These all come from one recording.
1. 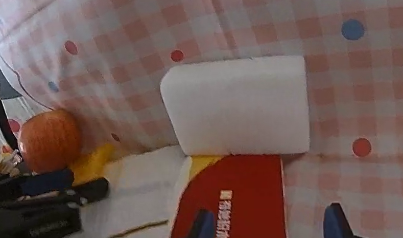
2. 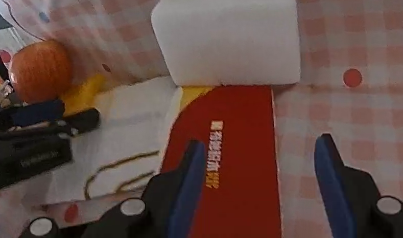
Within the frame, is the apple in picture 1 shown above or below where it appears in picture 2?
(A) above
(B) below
(B)
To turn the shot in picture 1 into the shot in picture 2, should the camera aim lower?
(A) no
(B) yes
(B)
